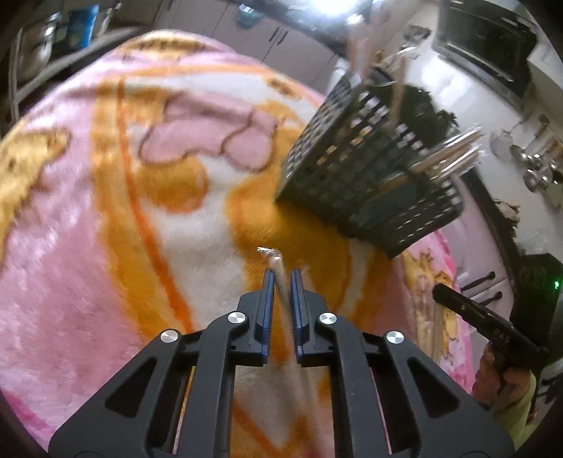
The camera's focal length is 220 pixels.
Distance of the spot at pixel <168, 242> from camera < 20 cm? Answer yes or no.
yes
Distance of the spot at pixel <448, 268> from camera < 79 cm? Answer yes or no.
yes
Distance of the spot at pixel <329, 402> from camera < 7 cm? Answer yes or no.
no
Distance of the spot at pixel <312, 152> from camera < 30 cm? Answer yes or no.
yes
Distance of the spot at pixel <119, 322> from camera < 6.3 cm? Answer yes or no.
no
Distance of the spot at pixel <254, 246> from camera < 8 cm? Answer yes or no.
no
